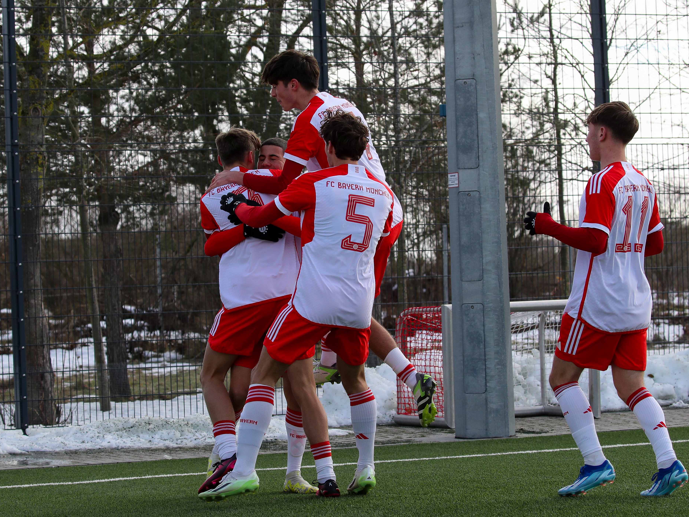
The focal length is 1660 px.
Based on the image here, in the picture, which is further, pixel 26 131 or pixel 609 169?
pixel 26 131

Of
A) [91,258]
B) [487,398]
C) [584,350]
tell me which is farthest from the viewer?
[91,258]

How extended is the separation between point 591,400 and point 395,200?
7505 millimetres

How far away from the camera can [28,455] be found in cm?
1418

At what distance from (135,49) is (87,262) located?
335 centimetres

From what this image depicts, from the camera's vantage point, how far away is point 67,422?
53.6 ft

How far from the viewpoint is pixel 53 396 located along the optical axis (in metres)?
16.2

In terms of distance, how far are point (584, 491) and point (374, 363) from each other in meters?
10.9

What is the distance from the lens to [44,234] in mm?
16163

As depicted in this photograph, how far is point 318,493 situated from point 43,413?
8.40 meters

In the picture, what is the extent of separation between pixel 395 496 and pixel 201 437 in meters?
7.29

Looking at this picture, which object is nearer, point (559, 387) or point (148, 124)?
point (559, 387)

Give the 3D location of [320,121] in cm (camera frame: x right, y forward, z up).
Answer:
(-12, 841, 70)

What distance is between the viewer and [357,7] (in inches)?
778

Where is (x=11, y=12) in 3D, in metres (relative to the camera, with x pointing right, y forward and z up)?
(-3.23, 16.07, 2.39)

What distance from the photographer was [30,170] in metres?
16.2

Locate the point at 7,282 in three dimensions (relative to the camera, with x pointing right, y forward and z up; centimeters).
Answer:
(-326, 1601, -23)

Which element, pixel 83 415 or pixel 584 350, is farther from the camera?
pixel 83 415

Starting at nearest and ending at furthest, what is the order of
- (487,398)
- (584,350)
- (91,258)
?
(584,350) < (487,398) < (91,258)

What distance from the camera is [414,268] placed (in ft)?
58.2

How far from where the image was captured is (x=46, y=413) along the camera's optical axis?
16.2 metres

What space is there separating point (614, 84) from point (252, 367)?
32.4ft

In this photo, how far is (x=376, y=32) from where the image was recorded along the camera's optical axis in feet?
63.1
